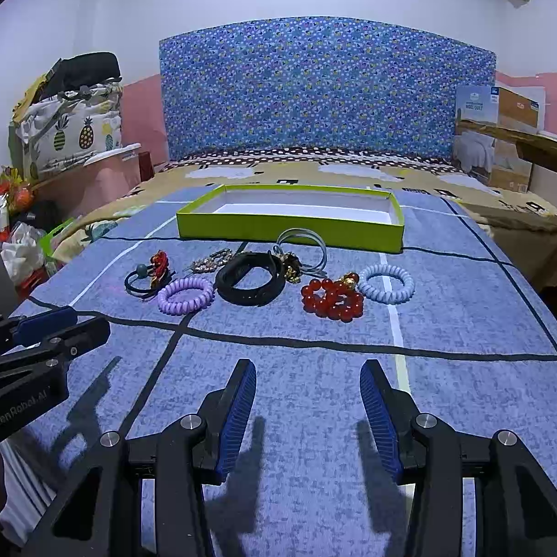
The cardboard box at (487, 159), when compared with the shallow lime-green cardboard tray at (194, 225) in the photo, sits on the right.
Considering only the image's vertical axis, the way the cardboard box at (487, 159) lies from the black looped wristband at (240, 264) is up.
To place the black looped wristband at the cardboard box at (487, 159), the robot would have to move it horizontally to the right in the image.
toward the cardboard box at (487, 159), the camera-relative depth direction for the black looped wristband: farther
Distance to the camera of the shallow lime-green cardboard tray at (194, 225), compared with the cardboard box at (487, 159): closer.
